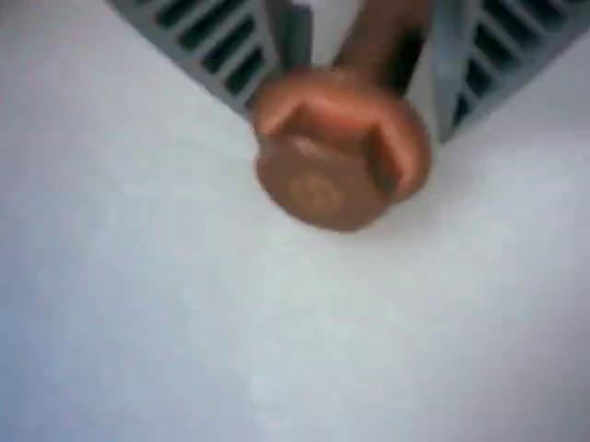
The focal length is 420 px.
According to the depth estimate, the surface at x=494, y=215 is 12 cm from the camera.
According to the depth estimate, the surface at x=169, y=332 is 13 cm from the camera.
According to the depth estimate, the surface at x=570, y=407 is 16 cm from the camera.
